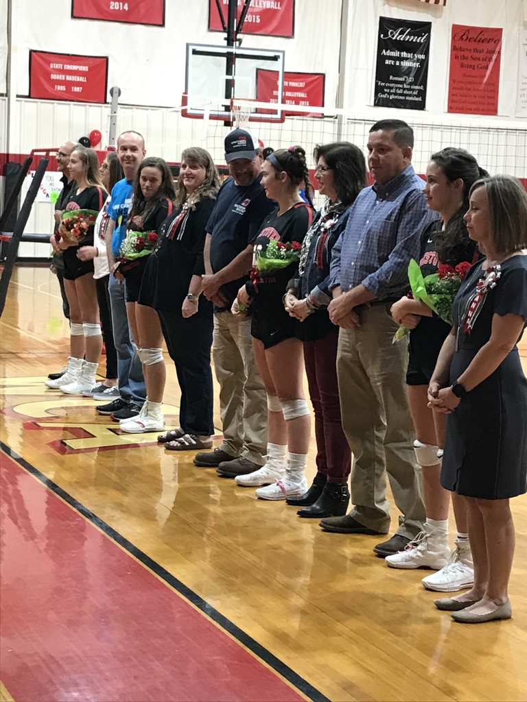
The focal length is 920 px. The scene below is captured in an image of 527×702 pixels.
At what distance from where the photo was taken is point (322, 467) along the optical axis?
14.0 ft

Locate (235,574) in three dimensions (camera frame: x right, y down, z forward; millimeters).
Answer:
(-105, 827, 3395)

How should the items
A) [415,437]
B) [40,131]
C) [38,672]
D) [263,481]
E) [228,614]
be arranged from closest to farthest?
[38,672] < [228,614] < [415,437] < [263,481] < [40,131]

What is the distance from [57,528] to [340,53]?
50.3 ft

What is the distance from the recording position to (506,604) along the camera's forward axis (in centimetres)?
305

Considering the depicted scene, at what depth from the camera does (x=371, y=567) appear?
11.6 ft

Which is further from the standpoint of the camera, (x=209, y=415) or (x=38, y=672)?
(x=209, y=415)

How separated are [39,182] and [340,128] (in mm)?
10684

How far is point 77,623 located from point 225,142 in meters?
2.62

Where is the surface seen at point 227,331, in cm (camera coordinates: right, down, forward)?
(-19, -11, 492)

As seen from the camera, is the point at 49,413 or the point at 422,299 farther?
the point at 49,413

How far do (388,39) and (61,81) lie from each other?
6.21 m

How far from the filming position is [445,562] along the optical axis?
352 cm

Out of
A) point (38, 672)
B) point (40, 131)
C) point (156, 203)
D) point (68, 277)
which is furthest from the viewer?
point (40, 131)

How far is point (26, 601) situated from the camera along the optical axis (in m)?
3.06

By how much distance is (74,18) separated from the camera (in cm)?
1638

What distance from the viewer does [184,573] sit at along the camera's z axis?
3.38 metres

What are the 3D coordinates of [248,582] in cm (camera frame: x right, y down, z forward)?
(-6, 84, 332)

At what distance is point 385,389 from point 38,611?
5.09 ft

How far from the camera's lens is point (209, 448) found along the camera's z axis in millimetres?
5320

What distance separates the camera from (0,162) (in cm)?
1656

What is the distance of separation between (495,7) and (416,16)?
1.55 m

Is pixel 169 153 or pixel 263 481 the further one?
pixel 169 153
